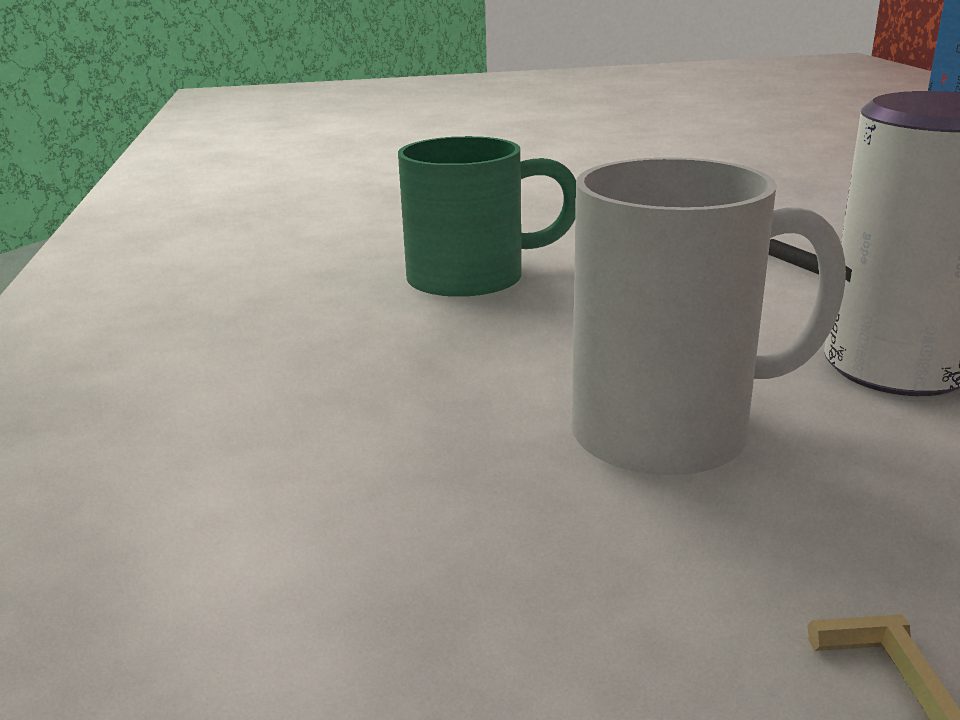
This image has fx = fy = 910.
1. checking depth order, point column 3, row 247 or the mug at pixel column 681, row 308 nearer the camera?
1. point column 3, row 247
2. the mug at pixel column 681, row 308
2
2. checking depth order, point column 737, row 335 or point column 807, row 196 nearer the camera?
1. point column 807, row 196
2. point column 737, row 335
2
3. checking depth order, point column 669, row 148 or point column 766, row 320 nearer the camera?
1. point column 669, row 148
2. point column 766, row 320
2
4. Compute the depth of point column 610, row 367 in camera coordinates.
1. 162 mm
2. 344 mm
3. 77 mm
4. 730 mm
2
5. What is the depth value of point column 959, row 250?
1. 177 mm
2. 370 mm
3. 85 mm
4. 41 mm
2
